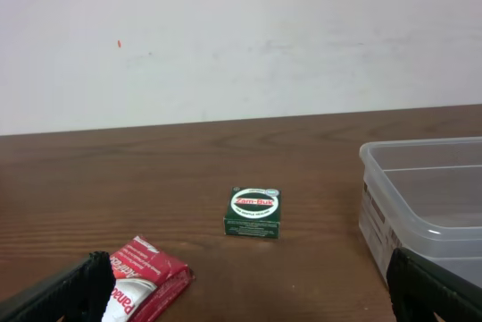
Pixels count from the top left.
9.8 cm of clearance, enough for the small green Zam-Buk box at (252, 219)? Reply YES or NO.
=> YES
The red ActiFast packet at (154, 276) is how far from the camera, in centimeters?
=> 24.8
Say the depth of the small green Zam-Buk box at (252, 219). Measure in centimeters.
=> 32.0
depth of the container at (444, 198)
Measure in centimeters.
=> 34.5
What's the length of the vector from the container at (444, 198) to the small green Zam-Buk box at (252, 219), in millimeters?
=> 233
